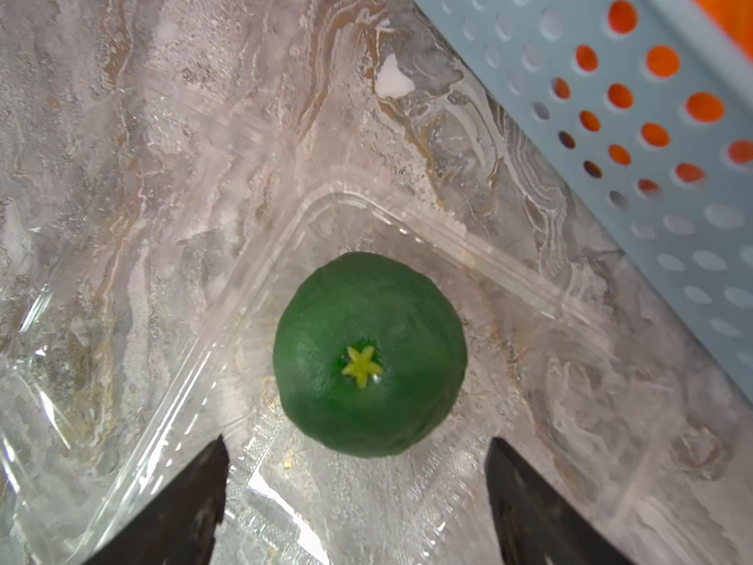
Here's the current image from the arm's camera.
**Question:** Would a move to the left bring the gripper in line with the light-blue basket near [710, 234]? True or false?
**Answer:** false

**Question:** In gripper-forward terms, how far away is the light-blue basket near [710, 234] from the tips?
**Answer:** about 1.3 inches

